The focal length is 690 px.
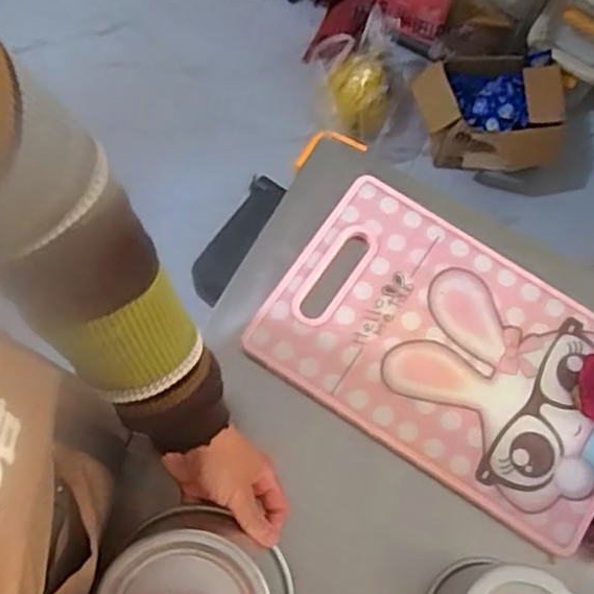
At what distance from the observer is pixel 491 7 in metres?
1.550

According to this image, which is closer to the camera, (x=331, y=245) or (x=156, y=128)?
(x=331, y=245)

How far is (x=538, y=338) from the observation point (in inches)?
25.81

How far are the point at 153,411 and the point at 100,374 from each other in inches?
1.89

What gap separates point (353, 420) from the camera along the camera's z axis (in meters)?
0.623

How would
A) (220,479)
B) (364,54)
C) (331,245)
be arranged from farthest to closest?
(364,54), (331,245), (220,479)

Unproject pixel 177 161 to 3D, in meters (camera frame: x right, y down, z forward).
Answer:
(-0.241, -0.269, 1.489)

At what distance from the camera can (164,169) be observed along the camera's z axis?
1475 millimetres

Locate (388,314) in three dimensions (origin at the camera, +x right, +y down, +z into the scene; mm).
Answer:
(89, 20, 662)

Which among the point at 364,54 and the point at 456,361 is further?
the point at 364,54

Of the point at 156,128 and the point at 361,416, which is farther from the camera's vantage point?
the point at 156,128

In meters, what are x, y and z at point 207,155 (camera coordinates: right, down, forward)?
(-0.183, -0.285, 1.504)

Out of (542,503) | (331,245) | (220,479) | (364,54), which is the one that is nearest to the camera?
(220,479)

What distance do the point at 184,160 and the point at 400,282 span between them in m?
0.917

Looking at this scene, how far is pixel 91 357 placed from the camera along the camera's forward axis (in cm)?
48.9

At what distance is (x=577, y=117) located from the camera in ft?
5.356

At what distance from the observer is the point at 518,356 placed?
64.9 centimetres

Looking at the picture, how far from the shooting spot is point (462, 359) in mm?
645

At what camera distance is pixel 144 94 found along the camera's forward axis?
1.575 metres

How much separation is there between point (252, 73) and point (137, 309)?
1.238m

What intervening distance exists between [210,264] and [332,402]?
0.554 metres

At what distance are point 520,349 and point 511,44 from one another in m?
1.107

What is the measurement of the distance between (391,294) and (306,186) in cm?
14.1
